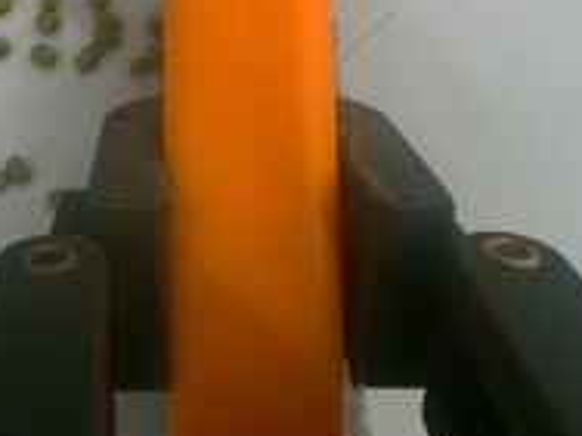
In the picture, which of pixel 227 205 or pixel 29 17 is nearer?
pixel 227 205

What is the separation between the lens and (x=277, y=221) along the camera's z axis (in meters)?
0.072

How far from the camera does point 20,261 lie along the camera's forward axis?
2.59 inches

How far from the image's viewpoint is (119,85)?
133 mm

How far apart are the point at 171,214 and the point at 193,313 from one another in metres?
0.011

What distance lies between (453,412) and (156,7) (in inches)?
3.94

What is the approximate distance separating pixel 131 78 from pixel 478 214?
8.7 cm

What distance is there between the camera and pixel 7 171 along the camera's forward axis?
0.123 meters

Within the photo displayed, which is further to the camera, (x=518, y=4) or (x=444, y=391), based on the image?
(x=518, y=4)

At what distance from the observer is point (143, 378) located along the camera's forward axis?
74mm

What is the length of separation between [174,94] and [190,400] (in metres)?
0.033

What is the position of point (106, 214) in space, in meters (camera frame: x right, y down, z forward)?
(-0.019, 0.000, 0.067)

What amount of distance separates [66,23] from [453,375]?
0.099 m

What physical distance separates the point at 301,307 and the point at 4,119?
82 millimetres

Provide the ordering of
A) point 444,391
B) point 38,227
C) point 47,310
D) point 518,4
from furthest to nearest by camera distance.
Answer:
1. point 518,4
2. point 38,227
3. point 444,391
4. point 47,310

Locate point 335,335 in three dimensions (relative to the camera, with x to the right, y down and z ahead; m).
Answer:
(0.004, 0.013, 0.076)

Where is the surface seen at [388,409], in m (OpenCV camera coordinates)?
(0.020, 0.041, 0.153)

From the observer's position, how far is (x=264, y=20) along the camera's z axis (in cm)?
7.1

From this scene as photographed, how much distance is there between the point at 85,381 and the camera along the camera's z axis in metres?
0.052

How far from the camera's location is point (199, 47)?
0.070 meters

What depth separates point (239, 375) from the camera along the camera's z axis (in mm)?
73

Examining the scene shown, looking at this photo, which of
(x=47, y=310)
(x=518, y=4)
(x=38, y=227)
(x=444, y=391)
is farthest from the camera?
(x=518, y=4)

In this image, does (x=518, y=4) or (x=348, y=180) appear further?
(x=518, y=4)
